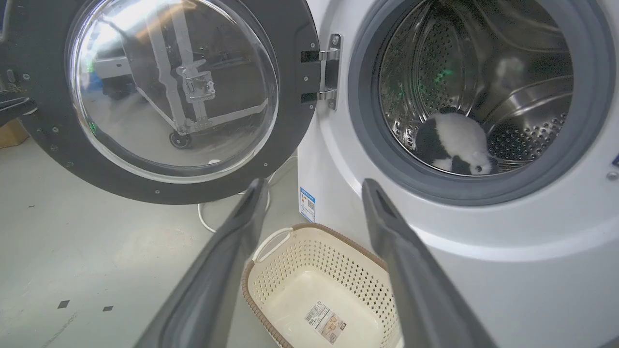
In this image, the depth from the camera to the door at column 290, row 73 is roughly 41.4 cm.
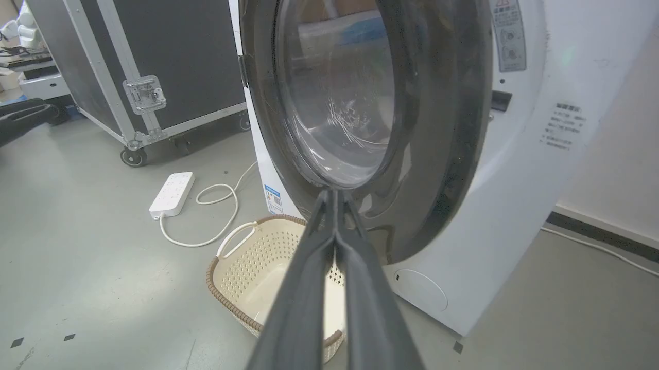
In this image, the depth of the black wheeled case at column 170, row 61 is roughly 96.2 cm.
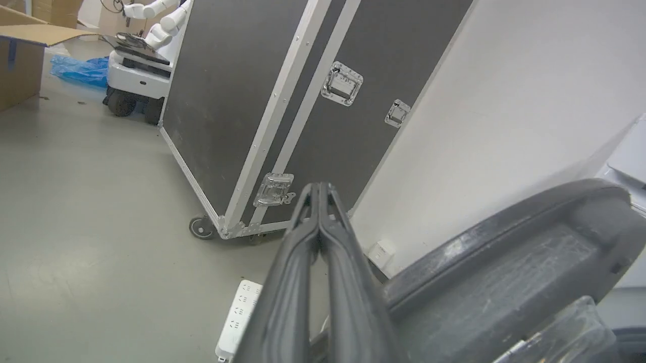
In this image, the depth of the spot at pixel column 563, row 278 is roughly 12.2 cm.
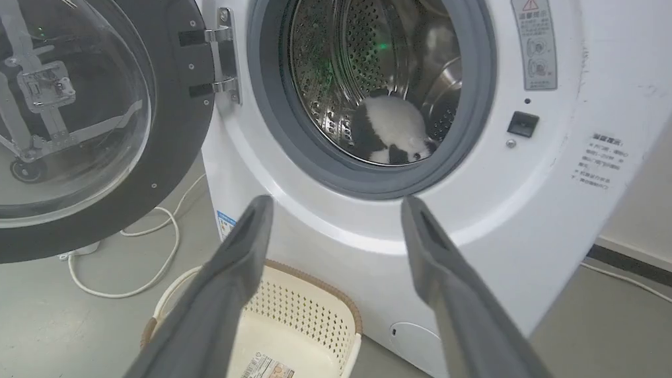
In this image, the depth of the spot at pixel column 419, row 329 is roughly 50.9 cm.
